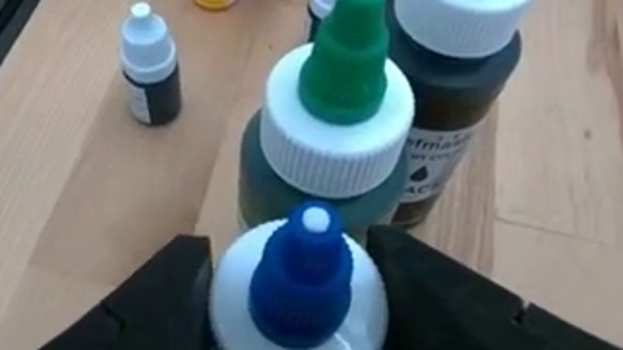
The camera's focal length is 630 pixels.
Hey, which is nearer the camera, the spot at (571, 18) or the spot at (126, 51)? spot at (126, 51)
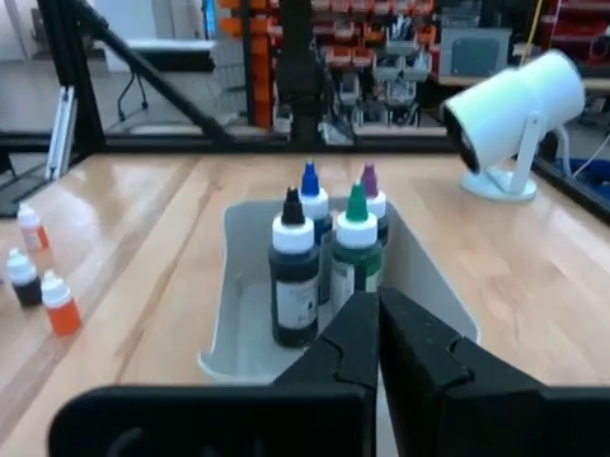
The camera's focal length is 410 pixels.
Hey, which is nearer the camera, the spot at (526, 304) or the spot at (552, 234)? spot at (526, 304)
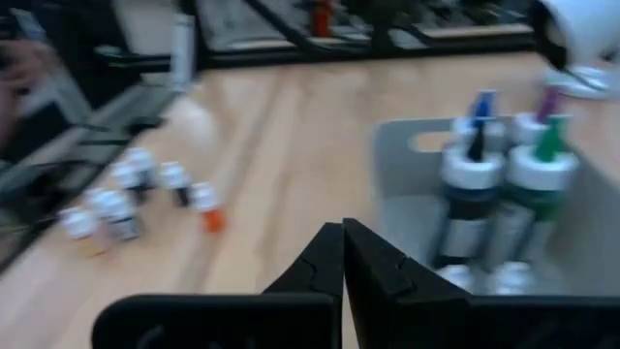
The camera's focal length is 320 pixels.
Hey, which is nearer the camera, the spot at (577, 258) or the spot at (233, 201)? spot at (577, 258)
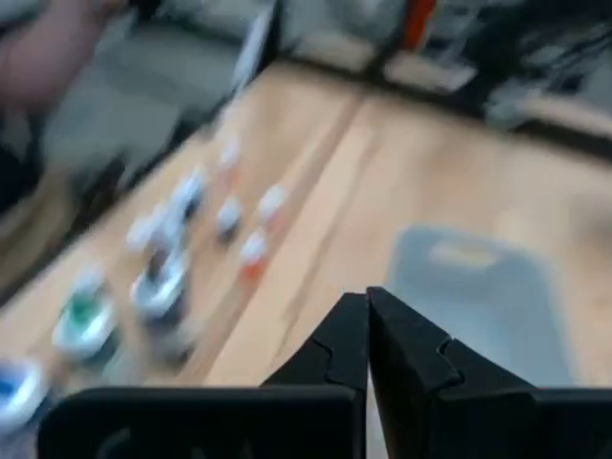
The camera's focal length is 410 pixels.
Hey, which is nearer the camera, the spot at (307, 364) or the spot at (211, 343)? spot at (307, 364)
